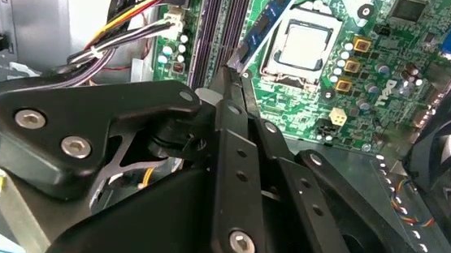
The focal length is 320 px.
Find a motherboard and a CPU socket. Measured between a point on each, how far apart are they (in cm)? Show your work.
Motherboard: at (356, 67), depth ≈ 25.9 cm
CPU socket: at (301, 43), depth ≈ 25.5 cm
Gap in the image plane ≈ 4.9 cm
Depth gap = 25.9 - 25.5 = 0.4 cm
Distance = √(gap in the image plane² + depth gap²) = √(4.9² + 0.4²) = 4.9 cm
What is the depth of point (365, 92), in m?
0.278
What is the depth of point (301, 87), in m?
0.278
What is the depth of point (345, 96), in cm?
28.2
